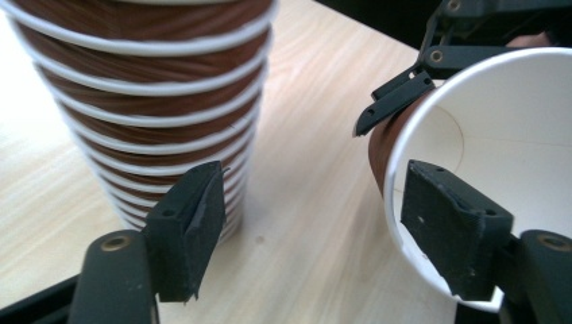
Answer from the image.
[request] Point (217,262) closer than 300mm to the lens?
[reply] yes
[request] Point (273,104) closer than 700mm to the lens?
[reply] yes
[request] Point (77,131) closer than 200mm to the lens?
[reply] yes
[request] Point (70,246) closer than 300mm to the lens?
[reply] yes
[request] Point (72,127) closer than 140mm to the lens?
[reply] yes
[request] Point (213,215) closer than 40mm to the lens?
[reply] no
